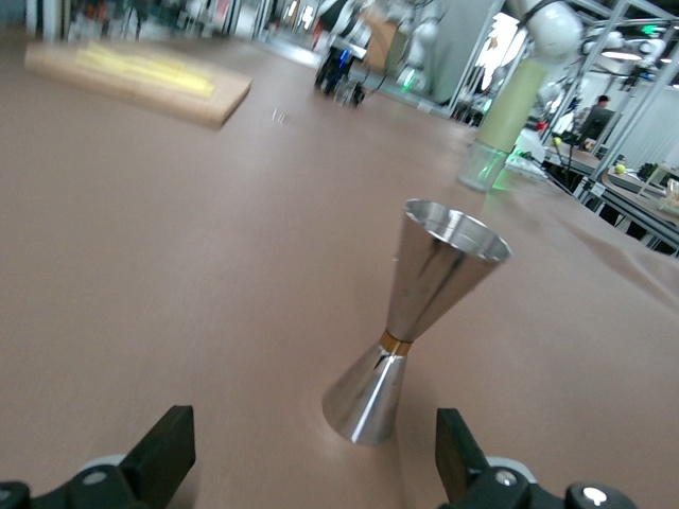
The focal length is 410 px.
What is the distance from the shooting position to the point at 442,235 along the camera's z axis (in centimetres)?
17.8

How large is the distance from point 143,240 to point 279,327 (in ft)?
0.380

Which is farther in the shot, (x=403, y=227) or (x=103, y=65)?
(x=103, y=65)

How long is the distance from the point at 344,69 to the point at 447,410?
3.811 ft

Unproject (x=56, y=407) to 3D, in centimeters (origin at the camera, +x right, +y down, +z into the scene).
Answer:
(-11.6, 6.0, 16.4)

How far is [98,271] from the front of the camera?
0.239m

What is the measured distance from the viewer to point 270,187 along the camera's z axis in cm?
44.1

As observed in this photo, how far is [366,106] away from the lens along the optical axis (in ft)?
4.130

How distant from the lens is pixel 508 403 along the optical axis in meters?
0.269

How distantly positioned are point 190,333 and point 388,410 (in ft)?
0.374

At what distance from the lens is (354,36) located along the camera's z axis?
1.097 metres

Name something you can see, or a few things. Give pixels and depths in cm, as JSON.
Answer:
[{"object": "steel jigger", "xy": [419, 308], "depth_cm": 17.2}]

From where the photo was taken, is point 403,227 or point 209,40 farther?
point 209,40

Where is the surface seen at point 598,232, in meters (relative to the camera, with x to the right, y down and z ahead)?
(0.534, -0.055, 0.851)

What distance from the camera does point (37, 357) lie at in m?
0.180

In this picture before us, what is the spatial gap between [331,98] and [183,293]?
100.2cm

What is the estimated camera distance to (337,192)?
19.65 inches

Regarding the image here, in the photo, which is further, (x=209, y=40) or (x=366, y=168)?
(x=209, y=40)
